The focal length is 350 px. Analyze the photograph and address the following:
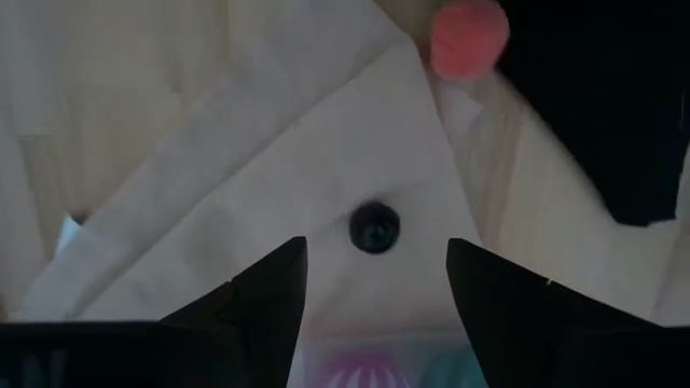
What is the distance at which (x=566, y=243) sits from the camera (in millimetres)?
194

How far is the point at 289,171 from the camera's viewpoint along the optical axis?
16.0cm

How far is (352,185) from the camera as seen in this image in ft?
0.540

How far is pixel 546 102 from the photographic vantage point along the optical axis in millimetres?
166

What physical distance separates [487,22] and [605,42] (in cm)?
7.6

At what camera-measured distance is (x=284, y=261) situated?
0.087 meters

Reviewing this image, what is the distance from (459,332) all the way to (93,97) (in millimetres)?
218

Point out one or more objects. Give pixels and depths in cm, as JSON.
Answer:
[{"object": "small dark berry", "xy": [375, 227], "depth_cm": 16.0}]

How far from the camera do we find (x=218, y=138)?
0.505 ft

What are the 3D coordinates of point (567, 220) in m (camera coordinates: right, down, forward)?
(0.121, 0.013, 0.190)

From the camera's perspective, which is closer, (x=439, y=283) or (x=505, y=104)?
(x=505, y=104)

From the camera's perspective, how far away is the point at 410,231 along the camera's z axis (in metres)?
0.175

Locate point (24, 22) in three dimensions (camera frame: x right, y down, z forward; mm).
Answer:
(-132, -72, 142)

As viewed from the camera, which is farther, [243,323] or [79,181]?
[79,181]

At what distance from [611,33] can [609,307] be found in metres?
0.158

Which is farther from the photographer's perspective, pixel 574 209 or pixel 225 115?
pixel 574 209

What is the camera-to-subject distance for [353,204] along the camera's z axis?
16.7cm
